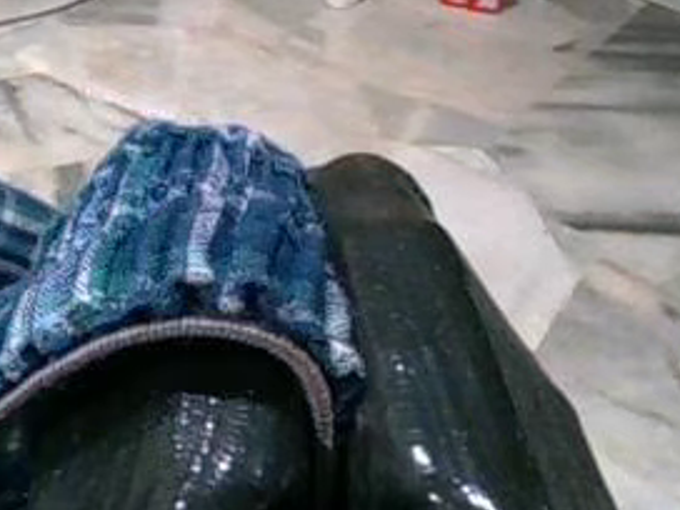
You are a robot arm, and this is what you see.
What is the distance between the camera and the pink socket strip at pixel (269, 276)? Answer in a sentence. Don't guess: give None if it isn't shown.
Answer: None
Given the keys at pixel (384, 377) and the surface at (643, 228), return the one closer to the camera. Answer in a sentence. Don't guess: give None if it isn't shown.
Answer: None
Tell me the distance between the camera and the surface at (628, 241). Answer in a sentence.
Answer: It's 1.43 meters away.
